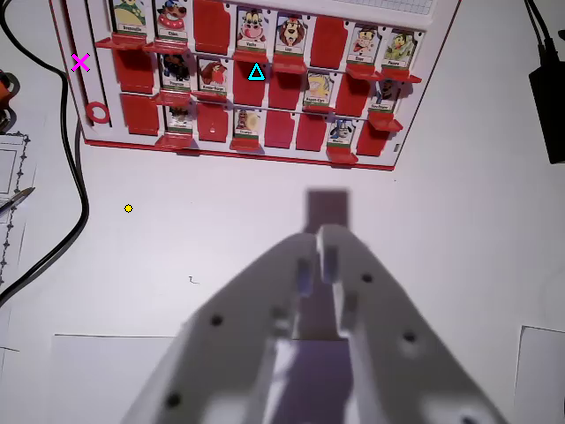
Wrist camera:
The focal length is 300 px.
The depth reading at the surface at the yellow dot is 11.6 inches.
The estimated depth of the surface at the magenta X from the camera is 9.7 inches.
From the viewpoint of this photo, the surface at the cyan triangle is 10.3 inches away.
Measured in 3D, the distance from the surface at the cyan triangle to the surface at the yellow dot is 6.9 inches.
